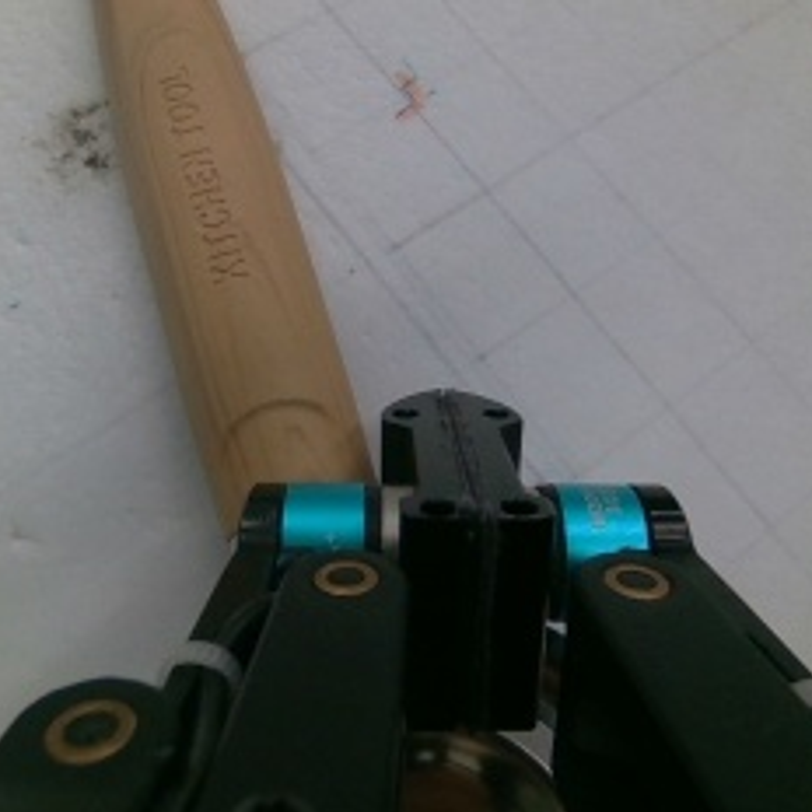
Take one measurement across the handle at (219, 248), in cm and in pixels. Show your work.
True span ≈ 2.4 cm
Edges: (153, 269), (296, 224)
Span in pixels = √((296 - 153)² + (269 - 224)²) = 150 px
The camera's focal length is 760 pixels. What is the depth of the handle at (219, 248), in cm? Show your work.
Distance = focal length · true span / span in pixels = 760 · 2.4 / 150 = 12.2 cm
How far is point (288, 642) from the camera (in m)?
0.063
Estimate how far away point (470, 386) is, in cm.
12.4
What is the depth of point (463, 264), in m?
0.131
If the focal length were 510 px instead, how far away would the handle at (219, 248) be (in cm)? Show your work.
Distance = focal length · true span / span in pixels = 510 · 2.4 / 150 = 8.2 cm
